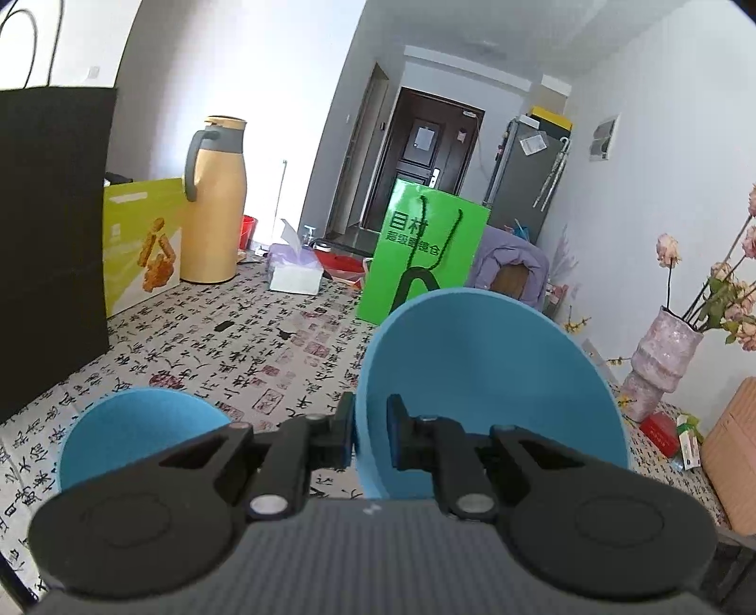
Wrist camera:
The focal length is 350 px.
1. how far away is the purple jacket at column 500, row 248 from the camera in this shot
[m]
Approx. 1.273 m.
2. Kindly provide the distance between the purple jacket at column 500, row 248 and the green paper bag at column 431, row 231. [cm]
Approx. 76.7 cm.
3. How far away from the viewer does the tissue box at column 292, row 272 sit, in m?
Approx. 0.691 m.
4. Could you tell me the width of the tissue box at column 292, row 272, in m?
Approx. 0.113 m.
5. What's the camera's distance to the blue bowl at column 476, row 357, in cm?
Approx. 20.1 cm.
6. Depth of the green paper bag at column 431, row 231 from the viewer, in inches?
Approx. 24.2 in.
